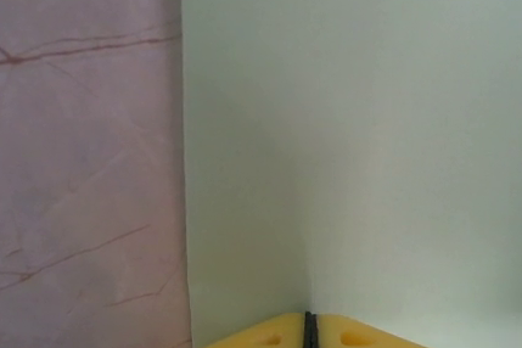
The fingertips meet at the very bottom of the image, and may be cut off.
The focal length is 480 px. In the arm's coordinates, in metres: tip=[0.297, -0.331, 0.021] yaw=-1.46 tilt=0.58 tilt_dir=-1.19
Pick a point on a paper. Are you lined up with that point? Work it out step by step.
Paper: pixel (402, 28)
Going straight down, the gripper lands at: (306, 334)
Gap right in the image ≈ 0.018 m
Gap up in the image ≈ 0.057 m
Image right, in the arm's axes = (cos(yaw), sin(yaw)) = (cos(-1.46), sin(-1.46)) = (0.111, -0.994)
Image up, in the arm's axes = (-sin(yaw), cos(yaw)) = (0.994, 0.111)
Move = gap right × image right + gap up × image up = 0.018 × (0.111, -0.994) + 0.057 × (0.994, 0.111) = (0.059, -0.012) m
Target = tip + move = (0.297, -0.331) + (0.059, -0.012) = (0.356, -0.343) m
Length of the move = √(0.059² + (-0.012)²) = 0.060 m
Lined up (within 0.02 m)? 0.060 ≥ 0.02, so no
